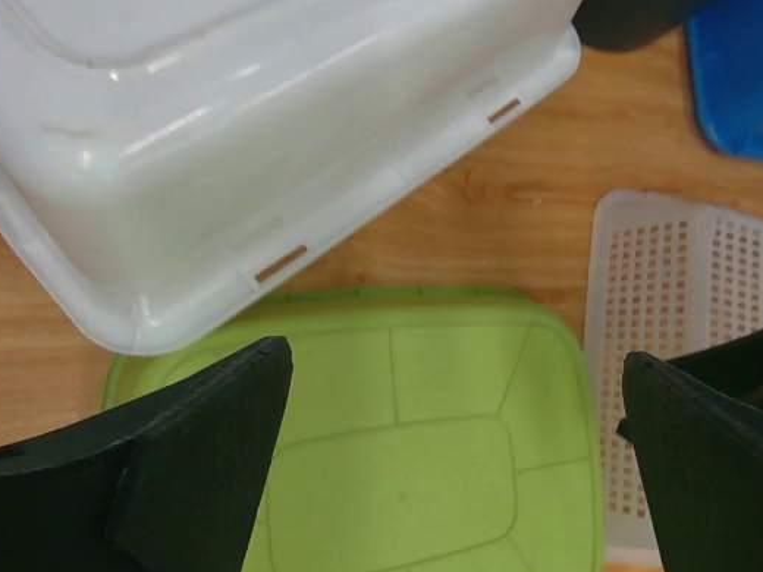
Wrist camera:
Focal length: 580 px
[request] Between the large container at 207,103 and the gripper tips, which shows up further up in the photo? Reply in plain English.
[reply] The large container at 207,103 is further up in the photo.
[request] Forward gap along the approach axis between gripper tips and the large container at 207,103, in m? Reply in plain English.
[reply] Depth-wise, along the approach, the large container at 207,103 lies in front of the fingers by 0.114m.
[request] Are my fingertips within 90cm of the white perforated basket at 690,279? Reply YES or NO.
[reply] YES
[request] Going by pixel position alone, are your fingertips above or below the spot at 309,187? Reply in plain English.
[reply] In the picture, the fingertips are below the spot at 309,187.
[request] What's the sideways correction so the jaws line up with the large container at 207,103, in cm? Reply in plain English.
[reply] Compared with the fingertips, the large container at 207,103 sits off to the side by 9.9cm left.
